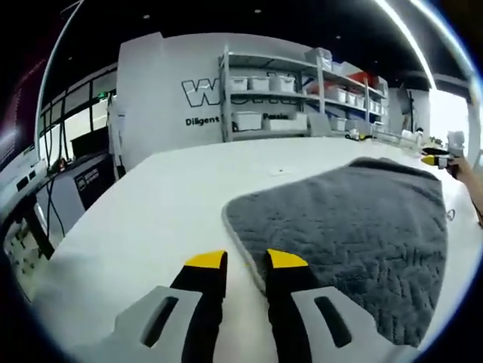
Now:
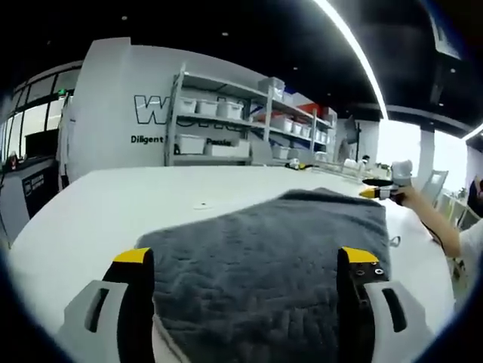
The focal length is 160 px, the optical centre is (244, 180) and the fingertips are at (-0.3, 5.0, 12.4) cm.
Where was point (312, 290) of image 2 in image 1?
[392, 245]
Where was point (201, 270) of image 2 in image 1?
[296, 228]
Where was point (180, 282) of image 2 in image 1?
[281, 238]
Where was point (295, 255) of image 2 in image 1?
[373, 216]
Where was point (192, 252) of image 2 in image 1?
[283, 213]
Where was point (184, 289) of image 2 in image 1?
[286, 245]
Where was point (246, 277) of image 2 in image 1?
[336, 233]
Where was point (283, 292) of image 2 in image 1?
[369, 247]
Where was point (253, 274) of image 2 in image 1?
[341, 231]
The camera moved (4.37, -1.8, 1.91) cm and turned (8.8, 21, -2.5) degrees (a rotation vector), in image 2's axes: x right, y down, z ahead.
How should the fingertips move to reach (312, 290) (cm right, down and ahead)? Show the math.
Same point in image 1: (392, 245)
Lens distortion: too large to triangulate
Estimated depth ≈ 13.6 cm
Right of the camera ≈ 7.6 cm
Down from the camera ≈ 12.3 cm
Offset = (right, down, depth) - fingertips = (7.6, 12.3, 13.6) - (-0.3, 5.0, 12.4) = (7.9, 7.3, 1.2) cm
Between the fingers? no
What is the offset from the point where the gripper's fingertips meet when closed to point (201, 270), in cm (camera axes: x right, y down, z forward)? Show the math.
Same point in image 1: (296, 228)
Lens distortion: too large to triangulate
Estimated depth ≈ 16.4 cm
Right of the camera ≈ -5.1 cm
Down from the camera ≈ 10.7 cm
Offset = (right, down, depth) - fingertips = (-5.1, 10.7, 16.4) - (-0.3, 5.0, 12.4) = (-4.8, 5.7, 4.0) cm
Between the fingers? no
